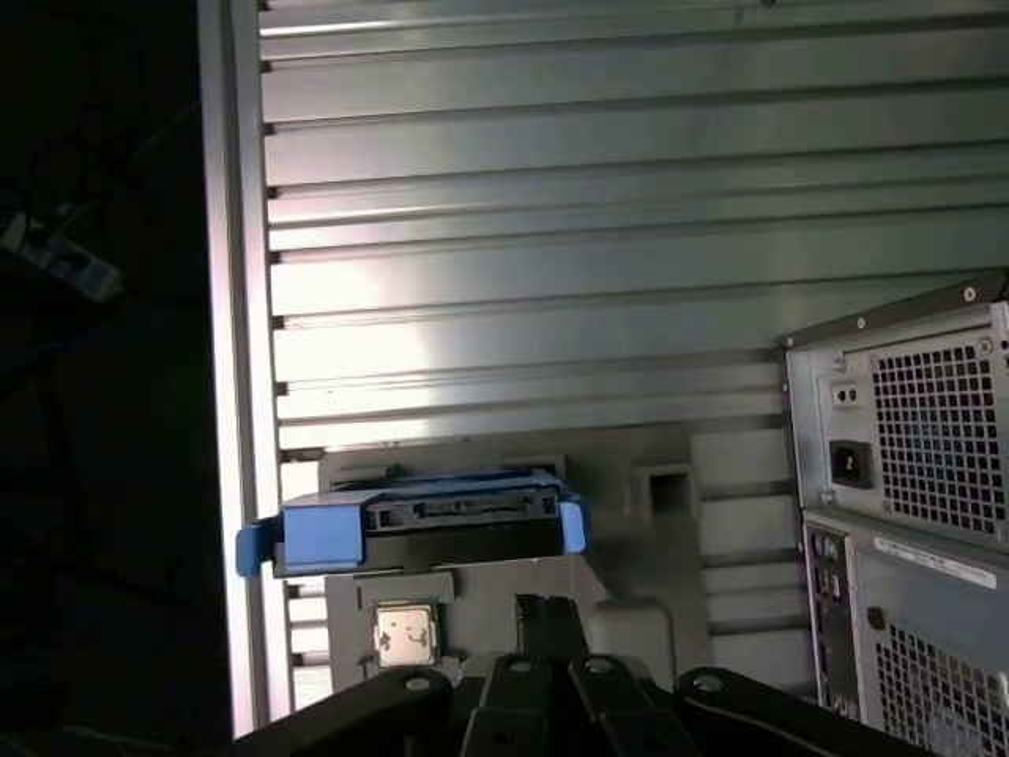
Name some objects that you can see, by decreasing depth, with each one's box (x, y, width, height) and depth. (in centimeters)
- white power strip: [0, 213, 123, 90], 119.1 cm
- blue hard drive caddy: [236, 470, 354, 107], 21.2 cm

